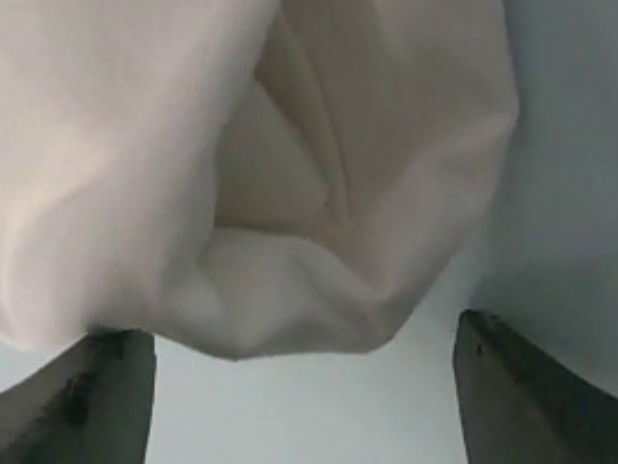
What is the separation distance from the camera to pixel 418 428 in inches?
6.86

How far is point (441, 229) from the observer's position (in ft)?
0.428

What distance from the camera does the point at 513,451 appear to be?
0.371 feet

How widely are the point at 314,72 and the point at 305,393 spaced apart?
85 millimetres

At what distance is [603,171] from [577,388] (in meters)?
0.034

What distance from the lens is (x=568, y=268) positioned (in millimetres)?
135

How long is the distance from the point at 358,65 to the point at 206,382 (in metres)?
0.115

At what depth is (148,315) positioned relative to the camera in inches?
5.14

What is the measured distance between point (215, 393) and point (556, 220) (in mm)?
114

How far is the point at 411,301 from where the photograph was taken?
0.447ft

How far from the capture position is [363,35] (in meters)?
0.128

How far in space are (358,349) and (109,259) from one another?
41 millimetres

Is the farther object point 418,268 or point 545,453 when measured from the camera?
point 418,268

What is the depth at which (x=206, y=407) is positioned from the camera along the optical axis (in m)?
0.227

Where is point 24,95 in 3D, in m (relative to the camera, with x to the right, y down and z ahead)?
(-0.042, -0.020, 0.132)

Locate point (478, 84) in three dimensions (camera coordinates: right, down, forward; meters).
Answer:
(0.023, -0.020, 0.124)

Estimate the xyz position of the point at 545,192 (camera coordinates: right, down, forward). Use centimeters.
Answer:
(3.5, -0.6, 13.2)

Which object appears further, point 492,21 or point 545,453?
point 492,21

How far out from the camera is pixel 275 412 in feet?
0.677
